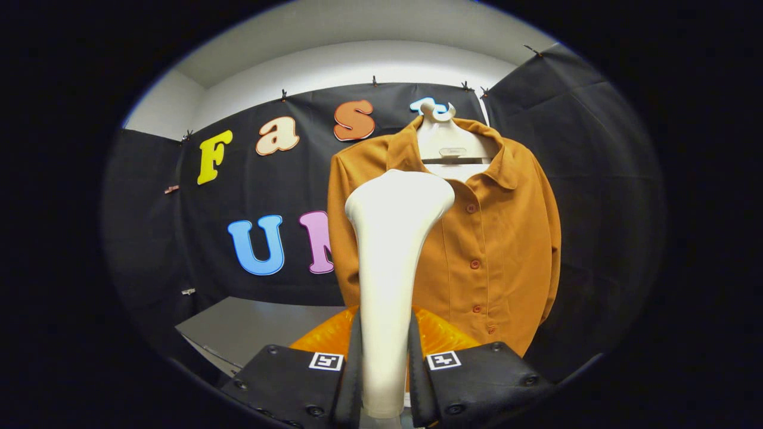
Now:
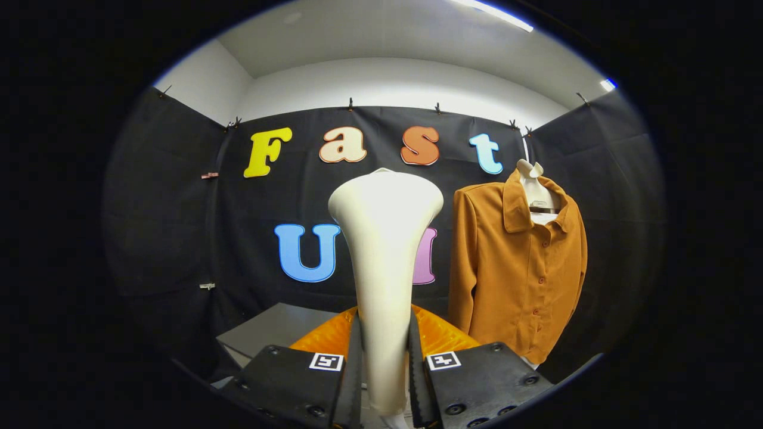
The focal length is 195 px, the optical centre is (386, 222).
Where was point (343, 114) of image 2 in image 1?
[277, 106]
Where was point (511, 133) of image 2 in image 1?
[464, 94]
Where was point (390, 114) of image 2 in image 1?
[321, 96]
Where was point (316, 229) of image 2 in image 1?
[260, 222]
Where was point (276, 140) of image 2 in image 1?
[220, 144]
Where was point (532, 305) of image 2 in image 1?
[465, 299]
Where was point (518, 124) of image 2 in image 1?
[472, 85]
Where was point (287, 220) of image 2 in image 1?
[236, 217]
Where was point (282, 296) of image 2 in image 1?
[247, 292]
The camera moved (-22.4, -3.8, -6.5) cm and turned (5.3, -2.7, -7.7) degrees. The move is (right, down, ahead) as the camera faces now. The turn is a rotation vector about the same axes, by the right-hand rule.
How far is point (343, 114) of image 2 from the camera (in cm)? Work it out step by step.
Same point in image 1: (277, 106)
Lens distortion: too large to triangulate
Depth by eye ~ 92.1 cm
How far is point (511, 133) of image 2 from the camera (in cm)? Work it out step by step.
Same point in image 1: (464, 94)
Lens distortion: too large to triangulate
Depth by eye ~ 98.2 cm
